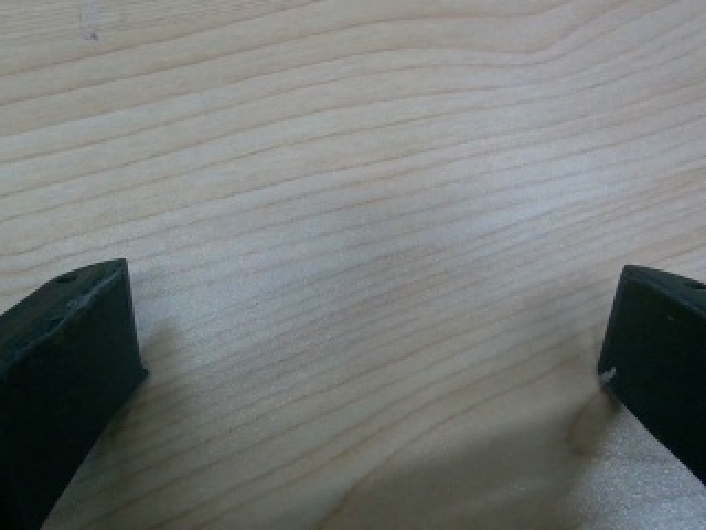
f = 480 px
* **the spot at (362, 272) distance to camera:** 94 millimetres
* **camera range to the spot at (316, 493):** 73 millimetres
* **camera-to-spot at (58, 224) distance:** 98 millimetres
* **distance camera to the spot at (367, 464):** 76 millimetres
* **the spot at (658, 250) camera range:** 97 millimetres
